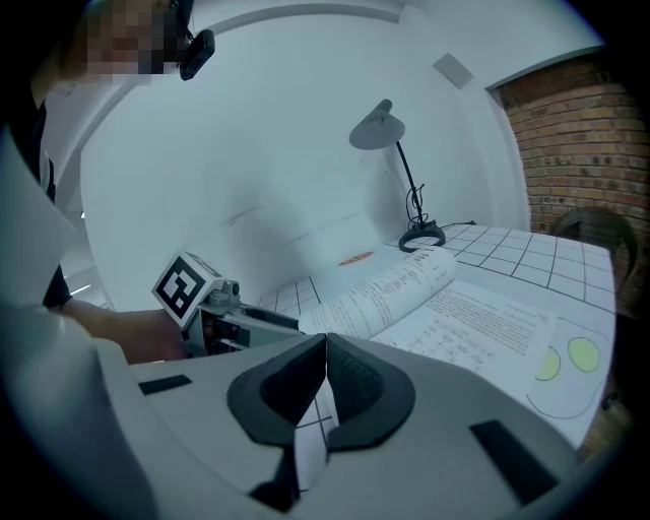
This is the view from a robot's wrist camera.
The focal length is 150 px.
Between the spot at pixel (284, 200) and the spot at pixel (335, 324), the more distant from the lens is the spot at pixel (284, 200).
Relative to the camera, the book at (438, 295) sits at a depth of 20.7 cm.
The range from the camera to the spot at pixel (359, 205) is 53.4 cm.
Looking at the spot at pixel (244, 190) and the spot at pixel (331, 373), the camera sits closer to the spot at pixel (331, 373).
